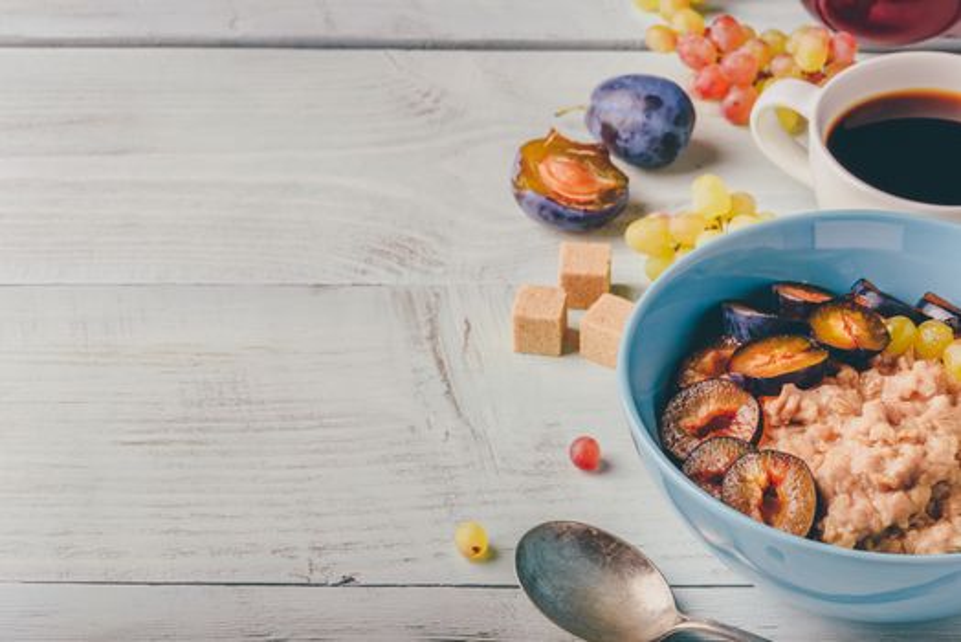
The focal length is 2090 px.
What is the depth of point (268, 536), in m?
0.664
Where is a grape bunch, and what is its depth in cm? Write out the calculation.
Position in the image: (692, 224)
Opposite edges: (635, 250), (752, 197)
Apparent span = √((752 − 635)² + (250 − 197)²) = 128 px
Real span ≈ 4.5 cm
Depth = focal length × real span / apparent span = 2090 × 4.5 / 128 = 73.5 cm
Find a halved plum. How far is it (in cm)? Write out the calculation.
Position in the image: (569, 184)
Opposite edges: (514, 166), (626, 204)
Apparent span = √((626 − 514)² + (204 − 166)²) = 118 px
Real span ≈ 4.2 cm
Depth = focal length × real span / apparent span = 2090 × 4.2 / 118 = 74.4 cm
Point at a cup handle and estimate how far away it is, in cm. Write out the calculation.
Position in the image: (774, 129)
Opposite edges: (782, 81), (787, 173)
Apparent span = √((787 − 782)² + (173 − 81)²) = 92 px
Real span ≈ 3.3 cm
Depth = focal length × real span / apparent span = 2090 × 3.3 / 92 = 75.0 cm
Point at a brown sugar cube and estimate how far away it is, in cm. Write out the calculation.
Position in the image: (604, 329)
Opposite edges: (595, 362), (613, 296)
Apparent span = √((613 − 595)² + (362 − 296)²) = 68 px
Real span ≈ 2.3 cm
Depth = focal length × real span / apparent span = 2090 × 2.3 / 68 = 70.7 cm
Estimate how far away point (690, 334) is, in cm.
66.5
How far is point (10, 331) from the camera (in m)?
0.731
